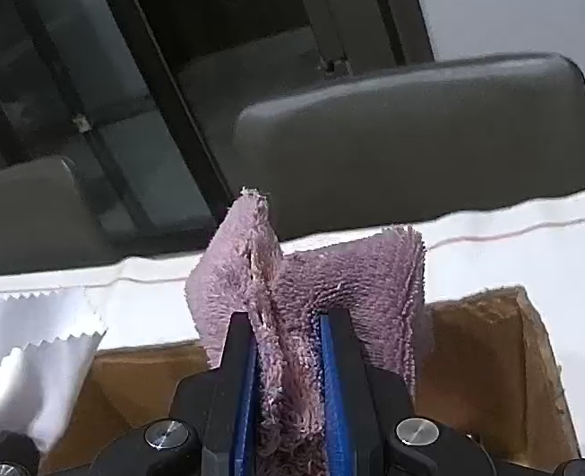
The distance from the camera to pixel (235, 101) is 8.7 ft.
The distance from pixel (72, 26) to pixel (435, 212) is 4.4 ft.
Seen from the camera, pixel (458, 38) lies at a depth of 3.8 ft.
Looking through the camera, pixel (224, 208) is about 5.8 ft away.
